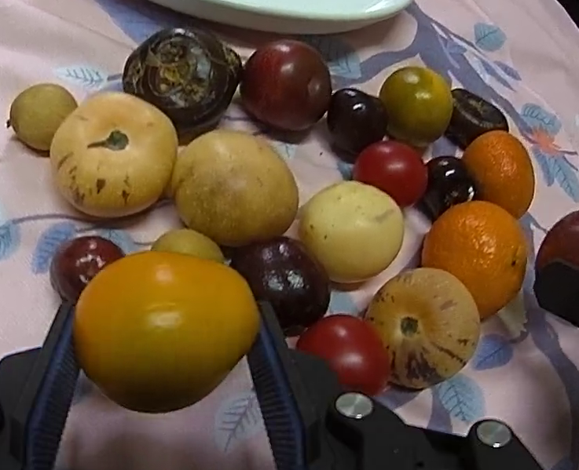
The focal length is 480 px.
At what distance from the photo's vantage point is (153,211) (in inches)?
6.75

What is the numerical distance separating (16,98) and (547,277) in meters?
0.211

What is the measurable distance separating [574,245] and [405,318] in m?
0.070

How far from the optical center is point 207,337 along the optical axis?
0.314 feet

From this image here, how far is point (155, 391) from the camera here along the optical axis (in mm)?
94

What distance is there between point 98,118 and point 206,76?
0.050m

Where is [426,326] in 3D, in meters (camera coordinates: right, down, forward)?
(0.046, 0.030, 0.154)

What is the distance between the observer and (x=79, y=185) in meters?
0.142

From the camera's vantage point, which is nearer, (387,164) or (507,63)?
(387,164)

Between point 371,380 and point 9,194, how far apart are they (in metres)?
0.141

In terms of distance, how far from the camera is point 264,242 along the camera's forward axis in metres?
0.161

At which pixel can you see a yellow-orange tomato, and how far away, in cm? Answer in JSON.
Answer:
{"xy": [163, 329], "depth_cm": 9.3}

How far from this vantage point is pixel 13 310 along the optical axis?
0.137 metres

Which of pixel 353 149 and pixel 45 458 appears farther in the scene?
pixel 353 149

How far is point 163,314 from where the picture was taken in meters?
0.094

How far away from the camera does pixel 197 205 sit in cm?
15.5

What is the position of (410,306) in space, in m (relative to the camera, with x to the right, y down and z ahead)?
(0.041, 0.024, 0.159)

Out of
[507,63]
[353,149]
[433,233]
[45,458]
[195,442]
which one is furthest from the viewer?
[507,63]
